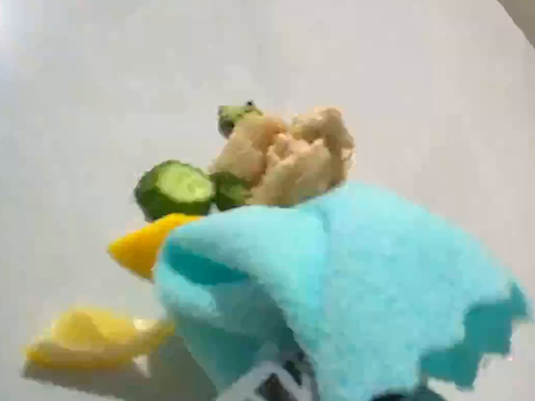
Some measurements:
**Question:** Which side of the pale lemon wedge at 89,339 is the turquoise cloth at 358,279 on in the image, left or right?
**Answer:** Right

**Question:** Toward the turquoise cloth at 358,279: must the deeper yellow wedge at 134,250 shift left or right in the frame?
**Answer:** Right

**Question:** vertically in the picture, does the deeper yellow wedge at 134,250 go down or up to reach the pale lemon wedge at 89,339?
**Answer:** Down

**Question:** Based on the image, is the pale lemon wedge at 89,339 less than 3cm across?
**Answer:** Yes

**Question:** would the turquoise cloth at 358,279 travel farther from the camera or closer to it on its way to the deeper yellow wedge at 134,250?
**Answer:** Farther

